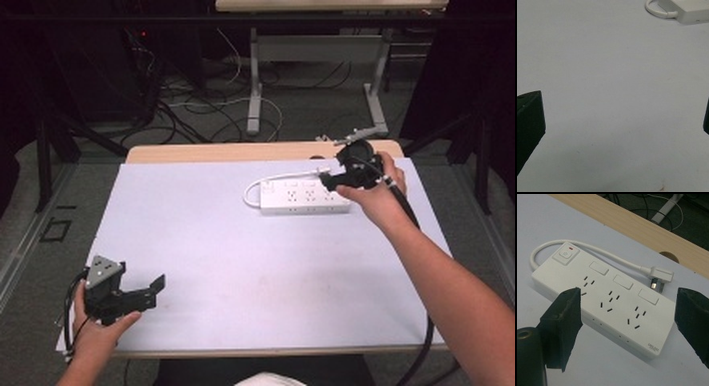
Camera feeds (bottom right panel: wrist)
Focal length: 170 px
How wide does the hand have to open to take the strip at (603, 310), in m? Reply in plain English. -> Around 0.095 m across.
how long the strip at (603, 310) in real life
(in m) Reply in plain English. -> About 0.210 m, I think.
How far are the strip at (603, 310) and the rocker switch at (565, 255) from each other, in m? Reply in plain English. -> It comes to 0.110 m.
